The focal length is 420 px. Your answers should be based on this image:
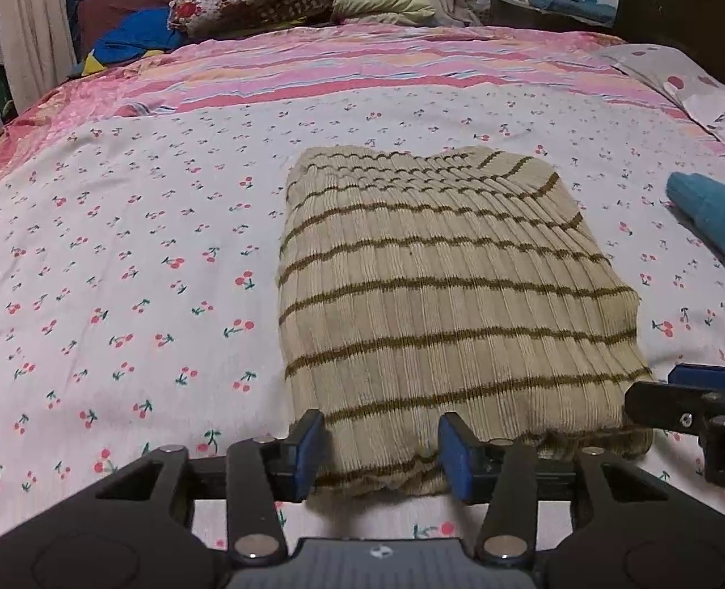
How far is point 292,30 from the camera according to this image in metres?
0.99

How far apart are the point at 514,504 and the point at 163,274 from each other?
0.29 m

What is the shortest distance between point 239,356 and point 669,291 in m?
0.31

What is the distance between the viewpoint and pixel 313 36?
0.89 meters

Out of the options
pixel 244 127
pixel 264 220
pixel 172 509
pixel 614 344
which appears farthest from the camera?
pixel 244 127

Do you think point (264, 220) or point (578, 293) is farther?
point (264, 220)

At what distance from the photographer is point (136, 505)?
6.3 centimetres

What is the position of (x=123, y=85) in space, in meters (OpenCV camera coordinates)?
(-0.526, -0.467, 0.742)

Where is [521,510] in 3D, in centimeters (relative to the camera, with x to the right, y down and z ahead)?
(2.9, 4.0, 6.7)

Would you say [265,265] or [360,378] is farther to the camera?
[265,265]

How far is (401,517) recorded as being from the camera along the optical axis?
0.17 m

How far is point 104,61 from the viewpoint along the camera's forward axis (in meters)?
1.34

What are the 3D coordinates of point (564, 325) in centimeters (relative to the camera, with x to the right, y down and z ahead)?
(10.1, 1.4, 19.4)

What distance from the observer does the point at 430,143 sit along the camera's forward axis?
1.423 ft

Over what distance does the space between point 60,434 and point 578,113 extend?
70.7 centimetres

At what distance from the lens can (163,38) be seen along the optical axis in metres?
1.37

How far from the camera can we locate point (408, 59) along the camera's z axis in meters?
0.68

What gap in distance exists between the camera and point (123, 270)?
0.964ft

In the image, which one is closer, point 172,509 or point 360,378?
point 172,509

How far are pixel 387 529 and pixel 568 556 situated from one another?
13.8cm

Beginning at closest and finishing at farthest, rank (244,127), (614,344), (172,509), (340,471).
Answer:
(172,509)
(340,471)
(614,344)
(244,127)

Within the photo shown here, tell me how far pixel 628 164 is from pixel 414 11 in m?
1.31

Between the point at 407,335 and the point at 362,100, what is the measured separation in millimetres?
442
